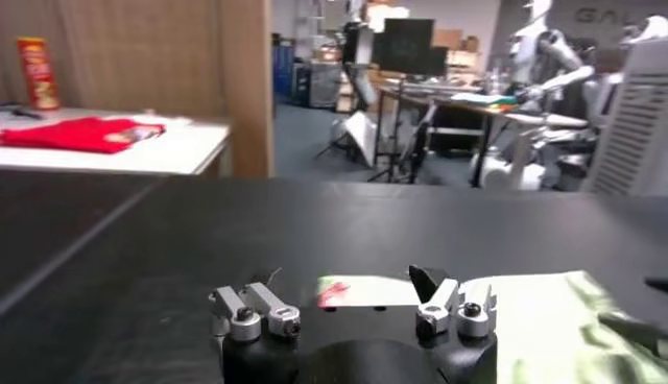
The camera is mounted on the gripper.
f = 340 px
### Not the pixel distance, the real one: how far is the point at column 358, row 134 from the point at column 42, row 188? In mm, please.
2925 mm

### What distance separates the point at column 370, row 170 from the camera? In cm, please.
328.0 cm

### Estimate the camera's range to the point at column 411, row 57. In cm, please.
213.4 cm

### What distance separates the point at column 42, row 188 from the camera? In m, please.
0.530 m

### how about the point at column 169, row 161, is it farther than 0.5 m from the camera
yes

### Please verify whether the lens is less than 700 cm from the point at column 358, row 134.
yes

